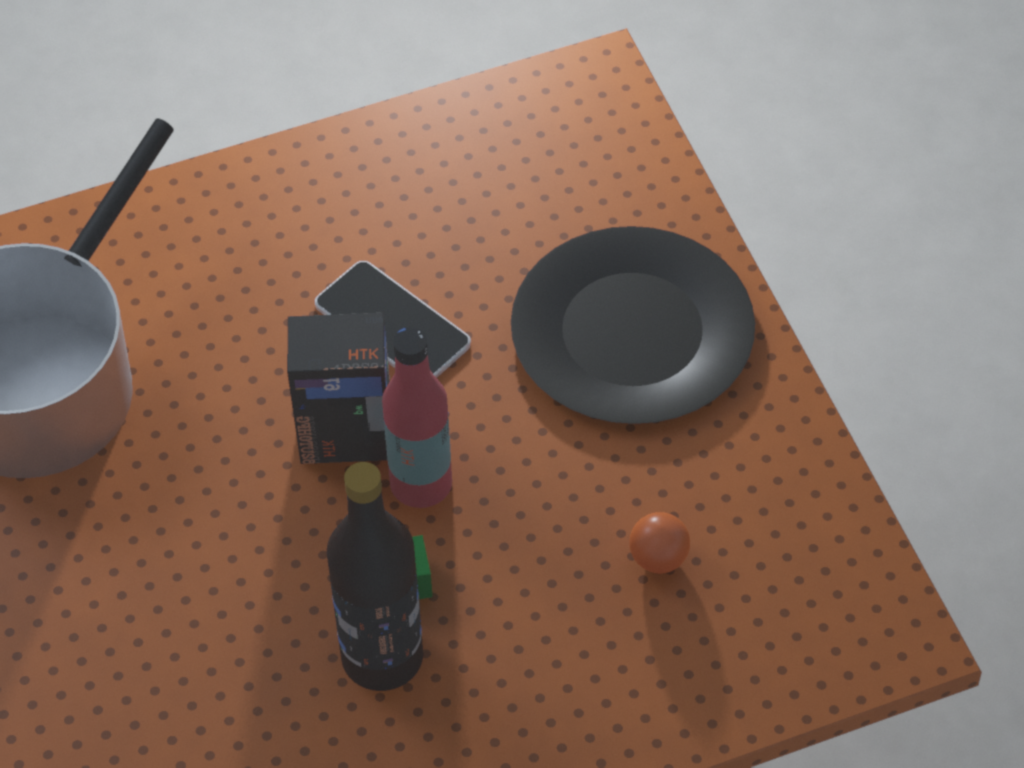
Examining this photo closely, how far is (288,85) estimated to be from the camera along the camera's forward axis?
12.122 feet

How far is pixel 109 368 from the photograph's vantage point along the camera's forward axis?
2.515 m

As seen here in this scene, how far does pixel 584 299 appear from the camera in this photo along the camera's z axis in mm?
2672

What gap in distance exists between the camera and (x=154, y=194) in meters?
2.763

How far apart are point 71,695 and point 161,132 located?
1.874 ft

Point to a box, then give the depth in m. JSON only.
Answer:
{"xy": [338, 386], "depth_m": 2.464}

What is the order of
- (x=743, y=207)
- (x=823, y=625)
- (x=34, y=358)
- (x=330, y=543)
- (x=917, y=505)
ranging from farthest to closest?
(x=743, y=207)
(x=917, y=505)
(x=34, y=358)
(x=823, y=625)
(x=330, y=543)

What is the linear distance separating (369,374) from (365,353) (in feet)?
0.065

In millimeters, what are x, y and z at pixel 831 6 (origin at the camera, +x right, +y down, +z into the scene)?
(452, -534, 3765)

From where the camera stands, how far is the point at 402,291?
8.780ft

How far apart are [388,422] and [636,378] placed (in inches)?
11.67

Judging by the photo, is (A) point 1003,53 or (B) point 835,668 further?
(A) point 1003,53

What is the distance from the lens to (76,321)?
8.746 feet

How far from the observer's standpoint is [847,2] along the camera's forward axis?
3769 millimetres

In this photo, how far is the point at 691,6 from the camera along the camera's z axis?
3769 millimetres

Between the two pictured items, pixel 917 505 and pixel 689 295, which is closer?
pixel 689 295

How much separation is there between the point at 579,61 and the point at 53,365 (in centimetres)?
66.0

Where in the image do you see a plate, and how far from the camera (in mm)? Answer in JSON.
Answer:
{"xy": [632, 324], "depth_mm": 2654}

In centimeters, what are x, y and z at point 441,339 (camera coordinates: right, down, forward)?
(-7.0, -4.4, 264.1)
